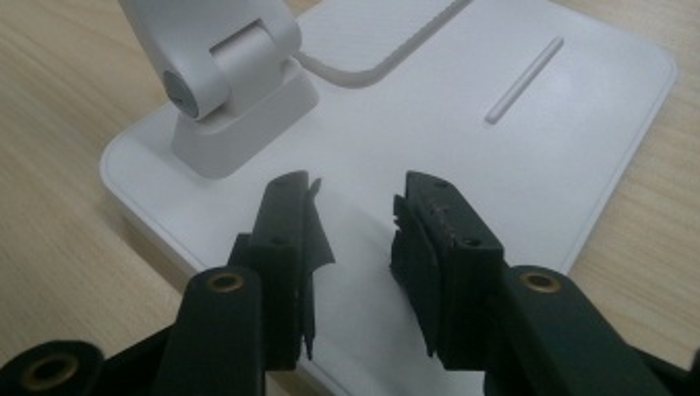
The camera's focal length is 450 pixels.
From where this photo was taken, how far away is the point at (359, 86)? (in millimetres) 147 millimetres.
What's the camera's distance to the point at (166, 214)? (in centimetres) 11.6 centimetres.
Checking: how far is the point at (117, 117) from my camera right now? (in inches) 6.3 inches.
